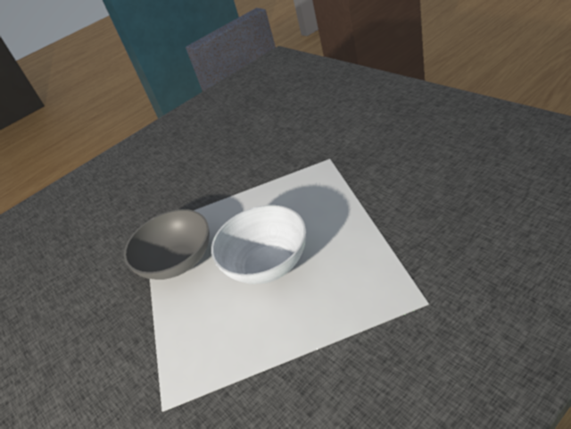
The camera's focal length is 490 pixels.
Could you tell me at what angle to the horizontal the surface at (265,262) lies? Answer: 0°
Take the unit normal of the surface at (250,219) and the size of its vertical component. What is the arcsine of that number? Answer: 19°
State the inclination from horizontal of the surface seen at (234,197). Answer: 2°
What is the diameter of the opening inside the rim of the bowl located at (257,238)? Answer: 117 mm
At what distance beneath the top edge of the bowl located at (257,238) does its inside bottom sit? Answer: 46 mm
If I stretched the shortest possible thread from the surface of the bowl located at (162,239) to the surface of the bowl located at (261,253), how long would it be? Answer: 21 mm
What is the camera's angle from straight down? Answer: 50°
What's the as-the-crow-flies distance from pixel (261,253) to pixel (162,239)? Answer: 161 mm
